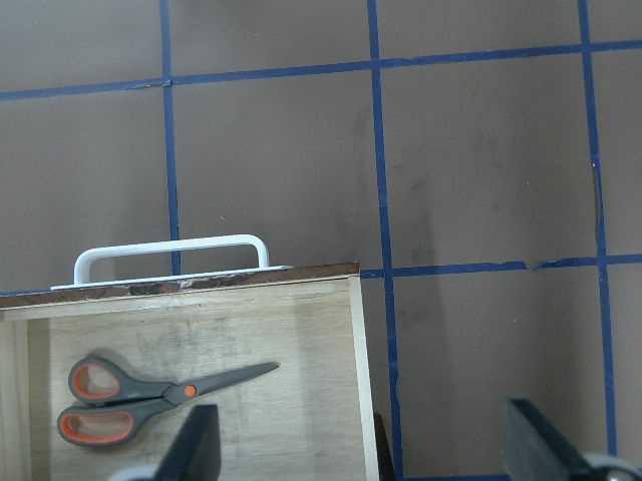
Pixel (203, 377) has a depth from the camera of 412 millimetres.
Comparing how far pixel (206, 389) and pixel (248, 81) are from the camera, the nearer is pixel (206, 389).
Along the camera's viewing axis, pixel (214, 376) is 411 millimetres out.
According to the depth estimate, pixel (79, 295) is 362 millimetres from the camera.
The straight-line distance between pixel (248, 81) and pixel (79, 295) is 303 millimetres.
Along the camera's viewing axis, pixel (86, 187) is 543 millimetres out.
